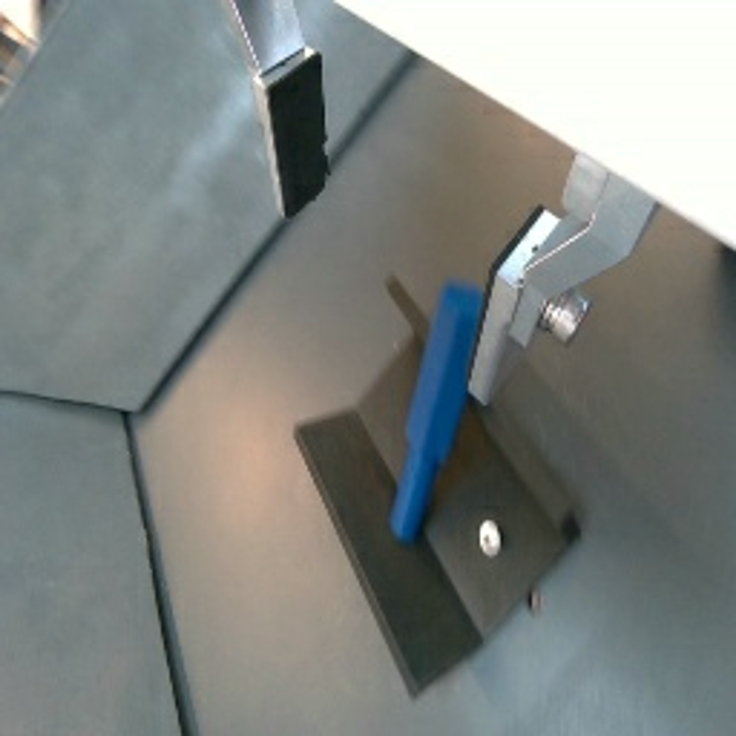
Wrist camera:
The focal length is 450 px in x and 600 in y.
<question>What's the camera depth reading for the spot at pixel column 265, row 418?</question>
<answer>Roughly 0.316 m.</answer>
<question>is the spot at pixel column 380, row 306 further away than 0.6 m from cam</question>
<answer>No.</answer>
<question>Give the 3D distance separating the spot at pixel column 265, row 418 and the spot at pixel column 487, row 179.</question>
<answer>Roughly 0.190 m.</answer>
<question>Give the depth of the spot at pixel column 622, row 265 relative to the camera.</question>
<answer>Roughly 0.226 m.</answer>
